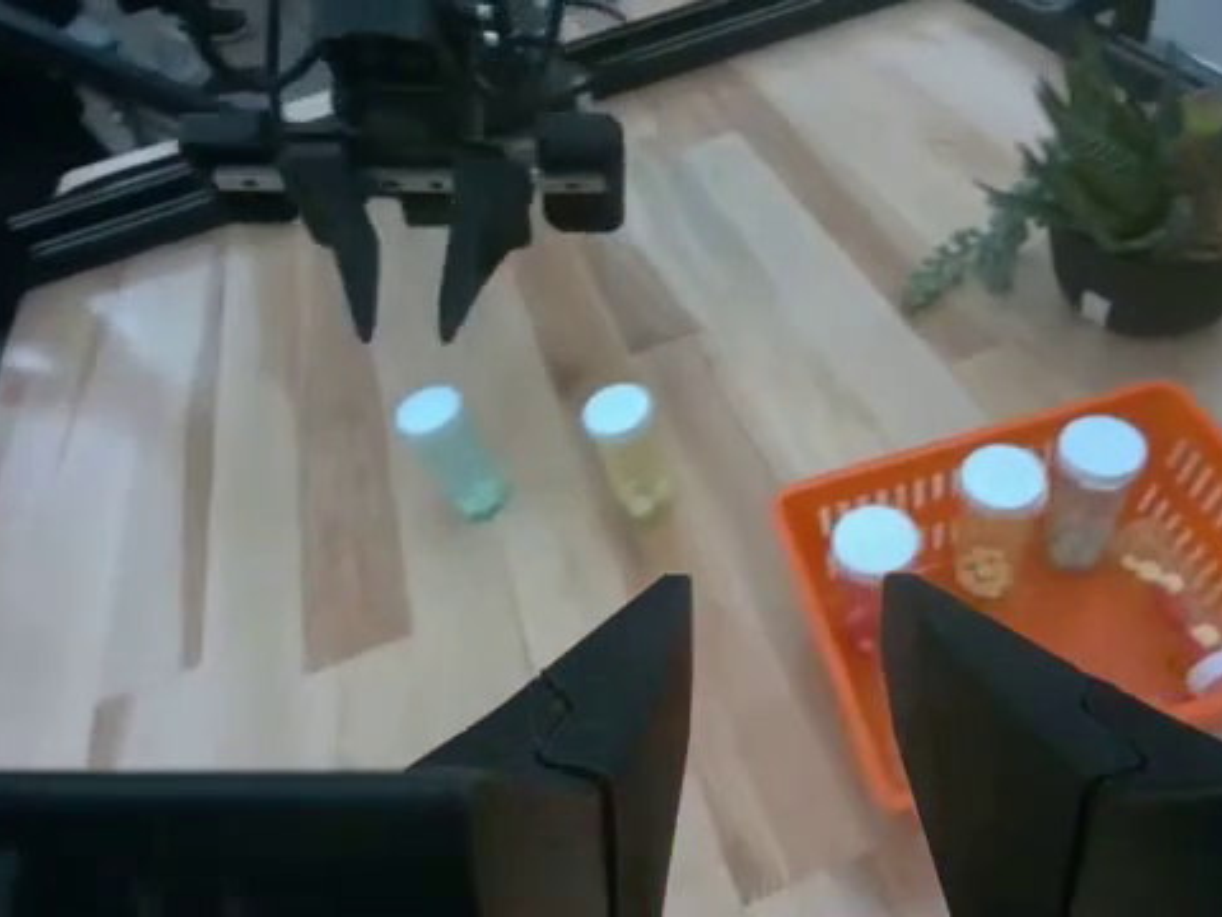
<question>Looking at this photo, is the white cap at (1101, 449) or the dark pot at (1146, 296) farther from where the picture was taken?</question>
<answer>dark pot</answer>
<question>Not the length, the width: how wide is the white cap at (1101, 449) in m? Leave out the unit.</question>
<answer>0.027</answer>
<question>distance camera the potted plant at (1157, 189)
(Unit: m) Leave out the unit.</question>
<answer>0.319</answer>
